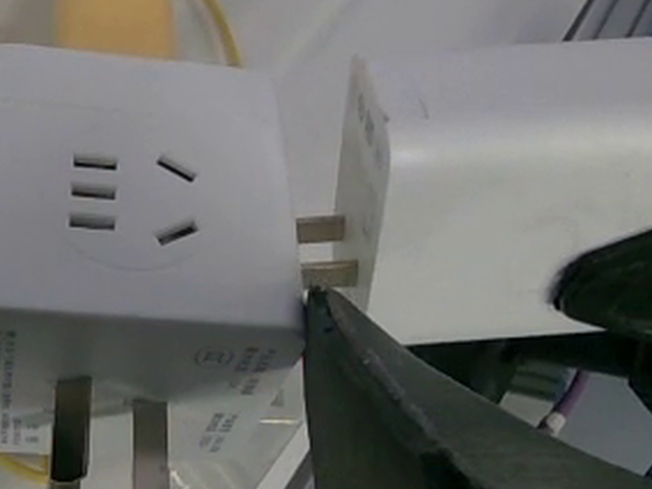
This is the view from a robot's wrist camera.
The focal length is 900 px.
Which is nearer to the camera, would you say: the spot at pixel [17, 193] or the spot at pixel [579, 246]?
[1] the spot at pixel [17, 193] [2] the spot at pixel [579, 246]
[1]
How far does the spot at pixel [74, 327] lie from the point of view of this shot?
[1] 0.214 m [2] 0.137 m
[2]
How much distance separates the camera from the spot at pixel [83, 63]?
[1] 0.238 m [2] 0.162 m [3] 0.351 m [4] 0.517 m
[2]
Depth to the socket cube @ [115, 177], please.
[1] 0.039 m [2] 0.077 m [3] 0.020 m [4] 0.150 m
[4]
